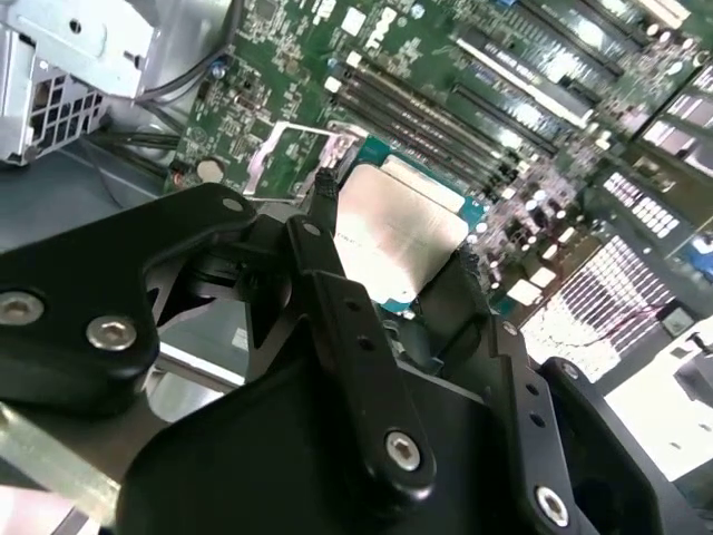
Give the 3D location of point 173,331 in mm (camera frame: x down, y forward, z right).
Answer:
(38, 254, -104)

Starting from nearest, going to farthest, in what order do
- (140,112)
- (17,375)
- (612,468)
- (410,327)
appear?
1. (17,375)
2. (612,468)
3. (140,112)
4. (410,327)

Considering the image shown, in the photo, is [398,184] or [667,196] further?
[667,196]

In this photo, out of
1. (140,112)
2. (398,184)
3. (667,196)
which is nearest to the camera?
(398,184)

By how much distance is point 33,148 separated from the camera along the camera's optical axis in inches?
10.72

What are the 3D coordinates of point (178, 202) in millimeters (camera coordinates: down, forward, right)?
(-14, 98, -39)

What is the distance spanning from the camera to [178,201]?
98 mm

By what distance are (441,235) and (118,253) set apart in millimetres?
99

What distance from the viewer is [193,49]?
1.024ft

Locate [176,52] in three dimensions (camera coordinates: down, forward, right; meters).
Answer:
(-0.153, 0.314, -0.128)

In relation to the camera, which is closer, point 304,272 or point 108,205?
point 304,272

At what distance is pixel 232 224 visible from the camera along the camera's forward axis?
0.326 feet

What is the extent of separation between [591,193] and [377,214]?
26.5 centimetres

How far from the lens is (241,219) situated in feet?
0.336

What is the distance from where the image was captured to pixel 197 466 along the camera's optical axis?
0.182 feet

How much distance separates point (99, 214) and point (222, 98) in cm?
11.9

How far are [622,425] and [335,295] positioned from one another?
0.225ft

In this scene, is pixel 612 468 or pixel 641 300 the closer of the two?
pixel 612 468

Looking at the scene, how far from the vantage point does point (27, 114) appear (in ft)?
0.825

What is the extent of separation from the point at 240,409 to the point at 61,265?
3.6 centimetres

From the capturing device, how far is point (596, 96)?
297mm

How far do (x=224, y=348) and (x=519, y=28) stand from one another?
0.275 metres

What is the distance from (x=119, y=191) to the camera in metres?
0.337
